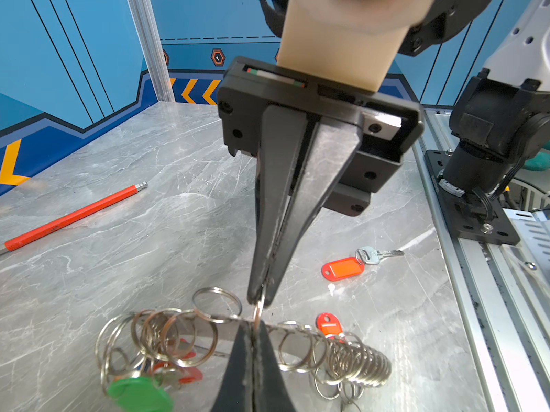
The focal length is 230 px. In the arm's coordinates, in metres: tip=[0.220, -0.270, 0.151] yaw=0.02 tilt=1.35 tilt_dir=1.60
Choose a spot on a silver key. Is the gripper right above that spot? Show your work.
Silver key: pixel (367, 253)
Going straight down, the gripper lands: below the image
Offset right in the image ≈ 0.136 m
Offset up in the image ≈ 0.138 m
Image right, in the arm's axes = (cos(yaw), sin(yaw)) = (cos(0.02), sin(0.02)) = (1.000, 0.020)
Image up, in the arm's axes = (-sin(yaw), cos(yaw)) = (-0.020, 1.000)
Move = offset right * image right + offset up * image up = 0.136 * (1.000, 0.020) + 0.138 * (-0.020, 1.000) = (0.133, 0.141) m
Target = tip + move = (0.220, -0.270) + (0.133, 0.141) = (0.353, -0.129) m
Distance to move = sqrt(0.133^2 + 0.141^2) = 0.194 m
Lined up (within 0.02 m)? 0.194 >= 0.02, so no
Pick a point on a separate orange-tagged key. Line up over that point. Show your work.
Separate orange-tagged key: pixel (347, 268)
Going straight down, the gripper lands: below the image
Offset right in the image ≈ 0.103 m
Offset up in the image ≈ 0.120 m
Image right, in the arm's axes = (cos(yaw), sin(yaw)) = (cos(0.02), sin(0.02)) = (1.000, 0.020)
Image up, in the arm's axes = (-sin(yaw), cos(yaw)) = (-0.020, 1.000)
Move = offset right * image right + offset up * image up = 0.103 * (1.000, 0.020) + 0.120 * (-0.020, 1.000) = (0.101, 0.122) m
Target = tip + move = (0.220, -0.270) + (0.101, 0.122) = (0.321, -0.148) m
Distance to move = sqrt(0.101^2 + 0.122^2) = 0.158 m
Lined up before the move (within 0.02 m)? 0.158 >= 0.02, so no
